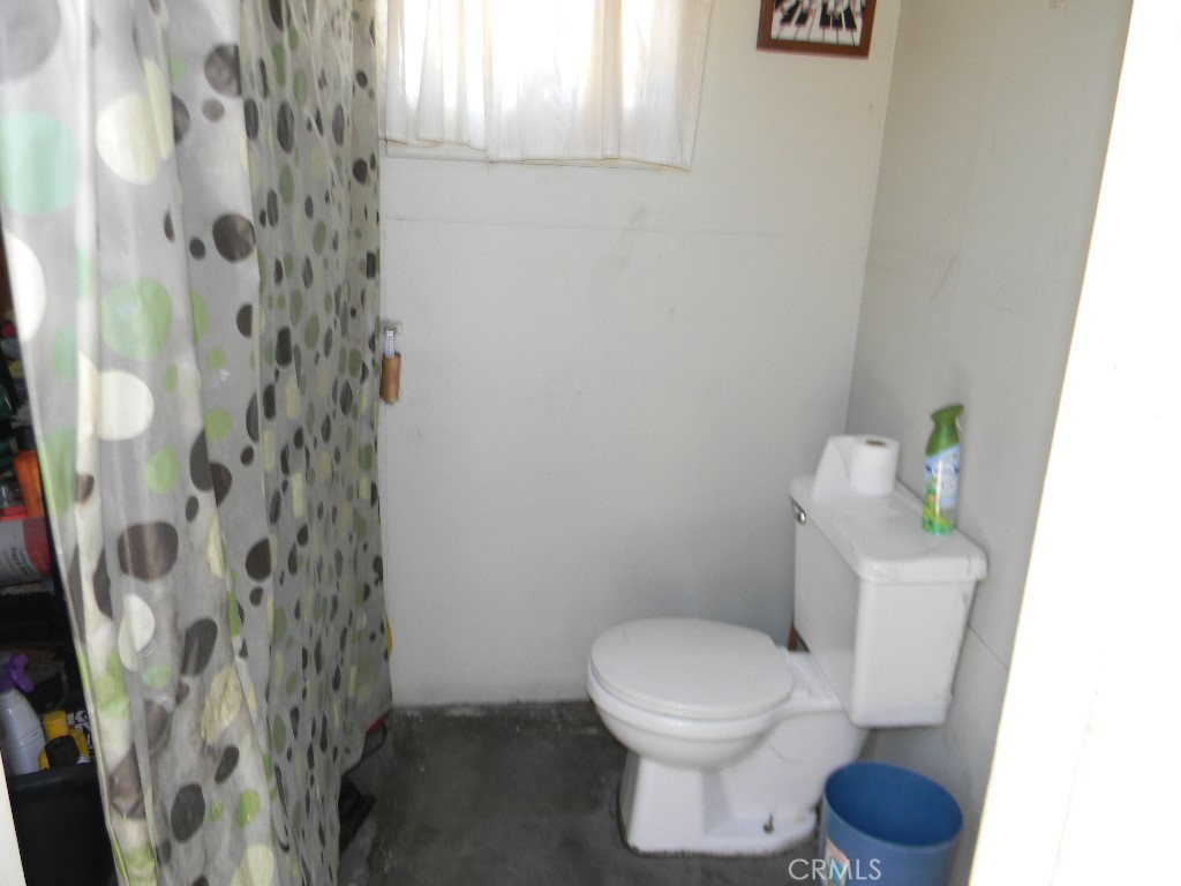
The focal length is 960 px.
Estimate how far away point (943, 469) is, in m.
1.748
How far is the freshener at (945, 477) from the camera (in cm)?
177.8
